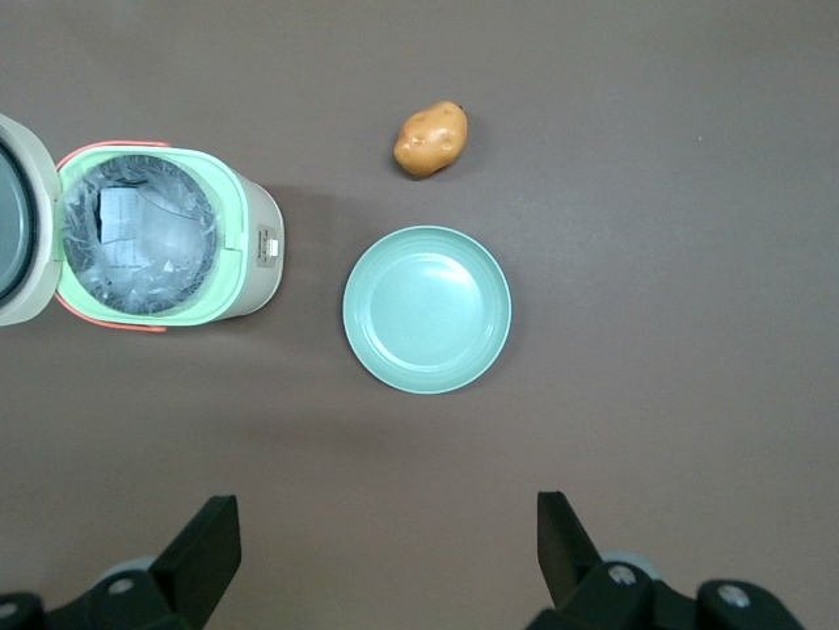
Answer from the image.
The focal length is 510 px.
<question>At the same distance, could all of the pale green plate seen at 426,295 be captured in a frame sized to just contain the orange-brown potato?
Options: yes | no</question>
<answer>no</answer>
<question>A tally swapped the sizes of the two items. Which item, the pale green plate seen at 426,295 or the orange-brown potato, did it record as the large one?
Options: the orange-brown potato | the pale green plate</question>
<answer>the orange-brown potato</answer>
